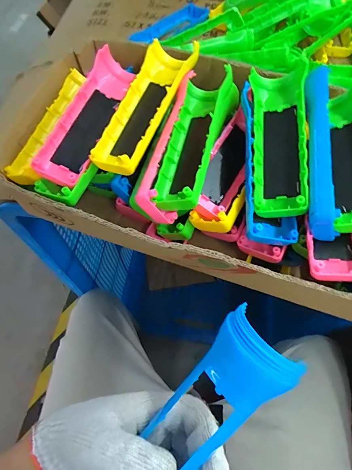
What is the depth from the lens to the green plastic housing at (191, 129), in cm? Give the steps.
Opposite edges: (228, 64), (178, 213)
True span across the view: about 14.4 cm
Apparent span = sqrt((228 - 178)^2 + (213 - 64)^2) = 157 px
Focal length: about 290 px
Depth = focal length * true span / apparent span = 290 * 14.4 / 157 = 26.6 cm
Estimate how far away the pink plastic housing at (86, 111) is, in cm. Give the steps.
Opposite edges: (120, 64), (49, 181)
True span across the view: about 12.9 cm
Apparent span = sqrt((120 - 49)^2 + (181 - 64)^2) = 137 px
Depth = focal length * true span / apparent span = 290 * 12.9 / 137 = 27.3 cm
